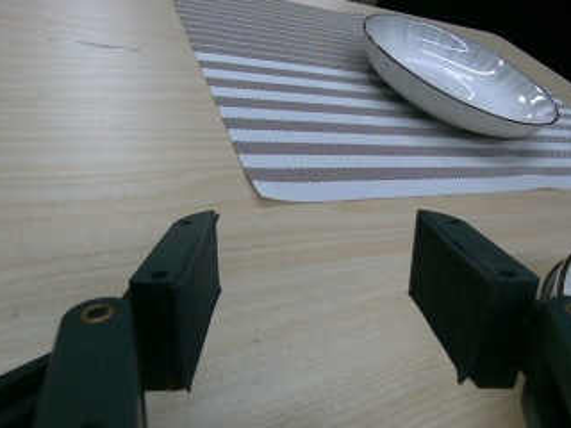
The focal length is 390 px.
(1) Which object lies further away from the lens, the spot at (550,230) or the spot at (218,202)?
Solution: The spot at (550,230).
(2) Length of the straight line joining the spot at (33,259) and the spot at (152,241)?
Solution: Approx. 4.0 cm.
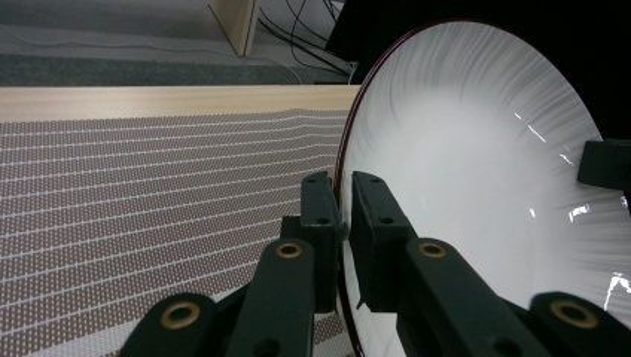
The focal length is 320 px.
(3) Which object lies further away from the lens, the spot at (255,104) or the spot at (594,171)?
Solution: The spot at (255,104).
(4) Length of the straight line joining the spot at (326,33) and the spot at (72,112)?
Solution: Approx. 192.2 cm.
